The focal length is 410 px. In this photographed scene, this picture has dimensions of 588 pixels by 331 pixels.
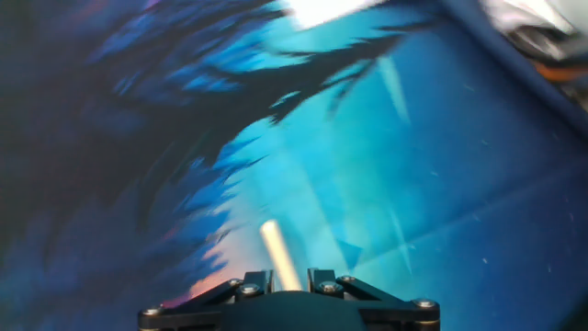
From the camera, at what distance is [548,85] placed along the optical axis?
1.247ft

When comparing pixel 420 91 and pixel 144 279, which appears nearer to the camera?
pixel 144 279

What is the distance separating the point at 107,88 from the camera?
1.218 ft

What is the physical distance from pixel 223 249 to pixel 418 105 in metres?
0.228

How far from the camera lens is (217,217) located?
0.379 meters

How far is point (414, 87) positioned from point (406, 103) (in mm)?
17

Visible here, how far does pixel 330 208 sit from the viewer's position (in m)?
0.389

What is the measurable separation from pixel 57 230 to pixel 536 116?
0.458 metres

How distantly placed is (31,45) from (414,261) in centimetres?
39.8

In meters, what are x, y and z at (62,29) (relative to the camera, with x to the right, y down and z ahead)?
(-0.206, -0.116, 0.368)

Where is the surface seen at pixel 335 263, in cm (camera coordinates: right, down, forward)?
(3.7, 9.5, 38.9)

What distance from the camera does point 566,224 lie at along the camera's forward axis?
16.18 inches

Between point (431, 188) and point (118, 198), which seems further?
point (431, 188)

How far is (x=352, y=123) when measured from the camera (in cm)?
39.2

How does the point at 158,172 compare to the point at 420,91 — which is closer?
the point at 158,172

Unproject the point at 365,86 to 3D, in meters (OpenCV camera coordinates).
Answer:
(0.065, -0.071, 0.393)

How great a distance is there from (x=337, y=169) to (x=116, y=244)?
21.0 cm

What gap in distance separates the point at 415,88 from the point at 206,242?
24.4cm

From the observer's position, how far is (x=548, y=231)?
1.342 feet

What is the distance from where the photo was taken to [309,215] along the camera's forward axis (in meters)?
0.387

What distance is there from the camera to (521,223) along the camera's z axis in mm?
407
